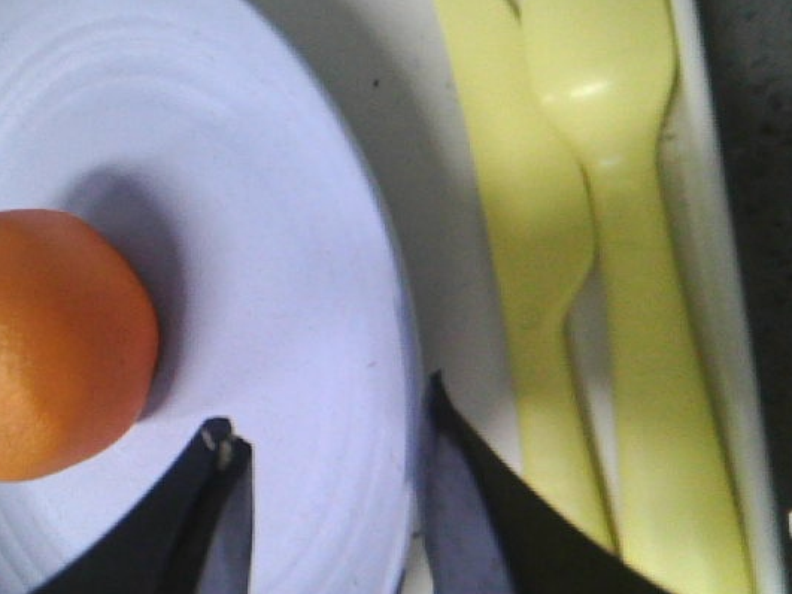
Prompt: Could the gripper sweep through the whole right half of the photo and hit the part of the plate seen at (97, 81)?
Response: no

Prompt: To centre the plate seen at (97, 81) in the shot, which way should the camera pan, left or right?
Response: left

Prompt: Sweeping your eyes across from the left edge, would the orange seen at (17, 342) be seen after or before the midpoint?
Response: before

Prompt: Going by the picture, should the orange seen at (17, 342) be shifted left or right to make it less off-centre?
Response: right

